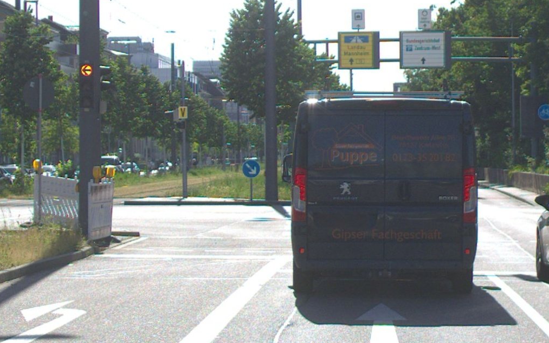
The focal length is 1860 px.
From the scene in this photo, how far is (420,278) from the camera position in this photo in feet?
67.1

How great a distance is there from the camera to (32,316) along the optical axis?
17612 millimetres

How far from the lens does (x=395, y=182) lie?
19916 millimetres

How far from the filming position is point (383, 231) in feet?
65.8

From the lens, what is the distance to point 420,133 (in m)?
20.0

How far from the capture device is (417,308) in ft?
62.2

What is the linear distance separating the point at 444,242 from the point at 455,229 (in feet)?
0.63

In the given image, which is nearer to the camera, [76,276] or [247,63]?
[76,276]

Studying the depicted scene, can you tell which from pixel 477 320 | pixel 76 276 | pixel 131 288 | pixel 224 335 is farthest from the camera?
pixel 76 276

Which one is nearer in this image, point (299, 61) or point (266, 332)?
point (266, 332)

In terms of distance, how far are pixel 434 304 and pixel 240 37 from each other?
49.9 meters

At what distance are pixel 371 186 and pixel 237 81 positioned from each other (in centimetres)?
4968

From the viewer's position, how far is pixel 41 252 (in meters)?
25.5

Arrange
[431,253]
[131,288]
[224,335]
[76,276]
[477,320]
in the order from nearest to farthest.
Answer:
[224,335] → [477,320] → [431,253] → [131,288] → [76,276]

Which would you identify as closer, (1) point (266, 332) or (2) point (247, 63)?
(1) point (266, 332)

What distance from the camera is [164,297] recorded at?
785 inches

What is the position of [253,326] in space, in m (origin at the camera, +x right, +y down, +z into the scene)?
(-0.19, 1.39, 16.80)

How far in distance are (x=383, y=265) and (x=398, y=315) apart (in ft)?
6.27

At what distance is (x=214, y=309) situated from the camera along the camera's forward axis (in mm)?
18533

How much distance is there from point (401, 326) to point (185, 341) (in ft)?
7.64

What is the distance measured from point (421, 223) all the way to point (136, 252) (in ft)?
33.4

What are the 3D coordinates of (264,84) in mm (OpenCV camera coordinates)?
(-389, -3185, 68623)

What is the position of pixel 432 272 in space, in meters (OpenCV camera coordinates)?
(1.70, 1.08, 19.92)
